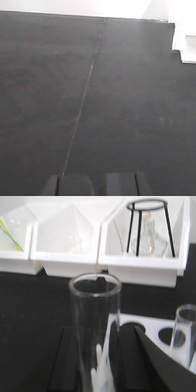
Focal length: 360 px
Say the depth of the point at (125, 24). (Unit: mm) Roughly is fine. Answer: Approx. 711 mm.
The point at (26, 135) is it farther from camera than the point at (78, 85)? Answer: No.
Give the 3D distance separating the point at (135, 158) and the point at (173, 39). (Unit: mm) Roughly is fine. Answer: Approx. 342 mm.
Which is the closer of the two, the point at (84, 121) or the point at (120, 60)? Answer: The point at (84, 121).
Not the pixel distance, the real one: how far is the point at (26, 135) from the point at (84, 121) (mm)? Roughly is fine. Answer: Approx. 69 mm.
